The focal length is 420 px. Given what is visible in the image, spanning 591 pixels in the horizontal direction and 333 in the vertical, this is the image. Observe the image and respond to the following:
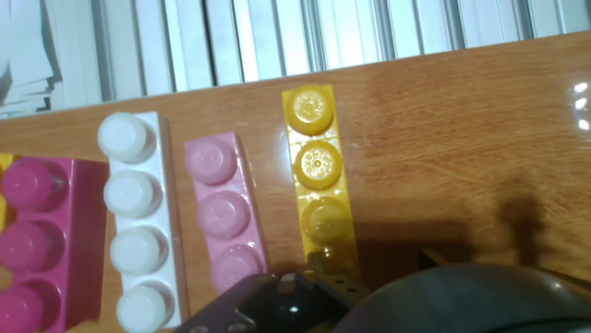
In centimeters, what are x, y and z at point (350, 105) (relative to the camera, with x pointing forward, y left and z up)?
(26.5, -3.1, 4.0)

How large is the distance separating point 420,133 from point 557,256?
11.2 cm

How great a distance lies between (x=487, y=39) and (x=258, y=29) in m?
0.147

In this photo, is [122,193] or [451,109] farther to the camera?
[451,109]

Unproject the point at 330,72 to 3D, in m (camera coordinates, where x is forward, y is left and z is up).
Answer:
(0.267, -0.018, 0.061)

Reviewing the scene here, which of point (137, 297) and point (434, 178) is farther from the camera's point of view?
point (434, 178)

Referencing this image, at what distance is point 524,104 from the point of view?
26.3 cm

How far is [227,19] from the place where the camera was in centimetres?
27.3

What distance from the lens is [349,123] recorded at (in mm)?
264

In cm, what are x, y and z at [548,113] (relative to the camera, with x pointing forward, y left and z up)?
(26.2, -15.4, 3.4)

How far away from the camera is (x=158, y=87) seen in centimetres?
27.2

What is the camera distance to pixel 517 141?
26.2cm

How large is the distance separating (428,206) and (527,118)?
3.26 inches

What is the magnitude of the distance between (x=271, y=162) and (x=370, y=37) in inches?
4.05

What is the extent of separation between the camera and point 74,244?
231mm

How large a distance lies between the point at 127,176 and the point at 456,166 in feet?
0.637

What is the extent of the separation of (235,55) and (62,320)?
182mm

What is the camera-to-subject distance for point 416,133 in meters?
0.263

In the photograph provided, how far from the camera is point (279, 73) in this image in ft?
0.886

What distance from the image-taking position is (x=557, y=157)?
0.855ft

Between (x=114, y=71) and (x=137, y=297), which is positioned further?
(x=114, y=71)
